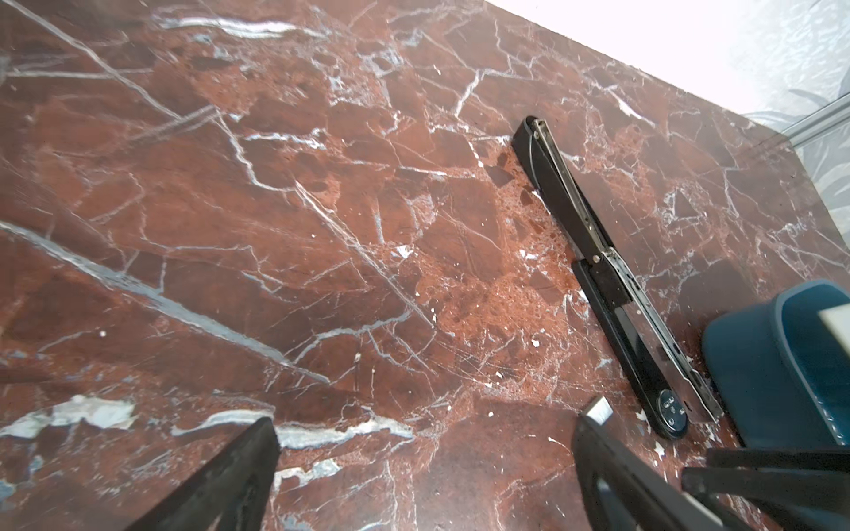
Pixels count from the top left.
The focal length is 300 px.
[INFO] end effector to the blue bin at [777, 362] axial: 11.1 centimetres
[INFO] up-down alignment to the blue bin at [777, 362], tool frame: 8.1 centimetres down
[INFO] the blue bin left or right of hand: Right
